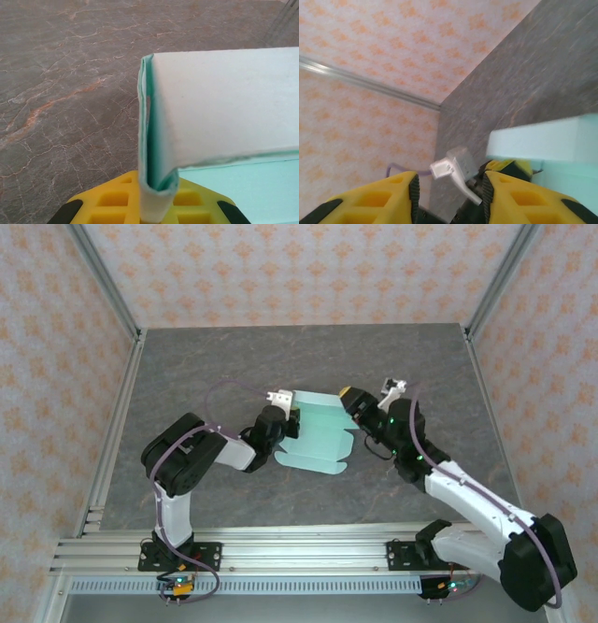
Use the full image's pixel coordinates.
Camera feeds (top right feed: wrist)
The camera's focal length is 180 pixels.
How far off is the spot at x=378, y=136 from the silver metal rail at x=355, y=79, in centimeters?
27.3
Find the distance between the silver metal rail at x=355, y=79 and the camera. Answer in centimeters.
79.8
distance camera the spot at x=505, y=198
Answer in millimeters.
63
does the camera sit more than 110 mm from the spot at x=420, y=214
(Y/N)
Y
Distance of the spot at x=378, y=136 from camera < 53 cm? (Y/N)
N
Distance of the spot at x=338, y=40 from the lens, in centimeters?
63.7
